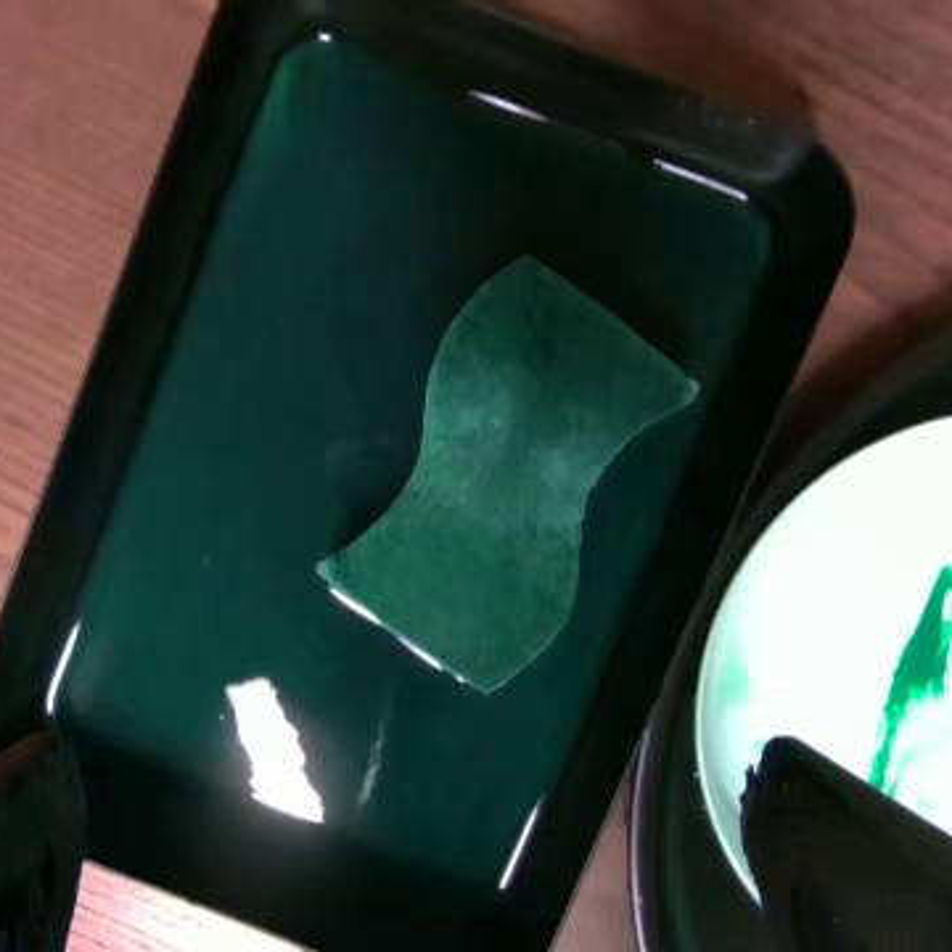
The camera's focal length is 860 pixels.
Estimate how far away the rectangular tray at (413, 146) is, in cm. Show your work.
True span ≈ 18.9 cm
Edge pixels: (93, 359), (696, 595)
Span in the image = √((696 - 93)² + (595 - 359)²) = 648 px
Distance from the camera = focal length × true span / span in the image = 860 × 18.9 / 648 = 25.1 cm
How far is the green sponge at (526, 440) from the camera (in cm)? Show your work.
True span ≈ 11.6 cm
Edge pixels: (409, 647), (601, 309)
Span in the image = √((601 - 409)² + (647 - 309)²) = 389 px
Distance from the camera = focal length × true span / span in the image = 860 × 11.6 / 389 = 25.6 cm
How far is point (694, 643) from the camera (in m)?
0.27
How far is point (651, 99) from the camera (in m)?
0.25
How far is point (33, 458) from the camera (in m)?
0.29
